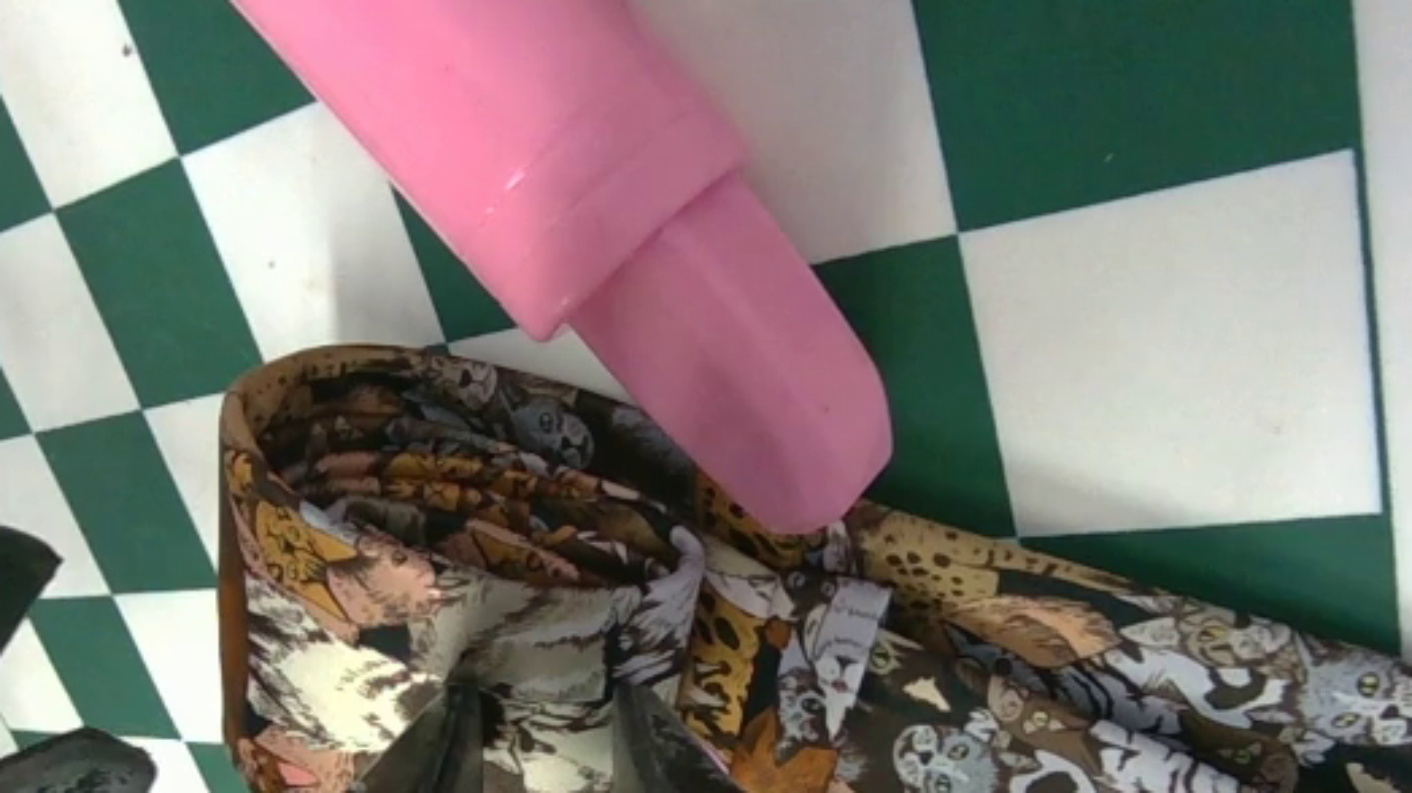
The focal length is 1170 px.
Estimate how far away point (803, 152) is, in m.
0.132
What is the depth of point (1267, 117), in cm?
10.9
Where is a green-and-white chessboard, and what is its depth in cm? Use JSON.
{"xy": [1213, 171], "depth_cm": 11.3}
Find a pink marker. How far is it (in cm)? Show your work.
Location: (444, 14)
Edges: (455, 249), (671, 58)
Span in pixels = √((671 − 455)² + (249 − 58)²) = 288 px
Real span ≈ 3.0 cm
Distance from the camera = focal length × real span / span in pixels = 1170 × 3.0 / 288 = 12.2 cm
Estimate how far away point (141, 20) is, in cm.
17.2
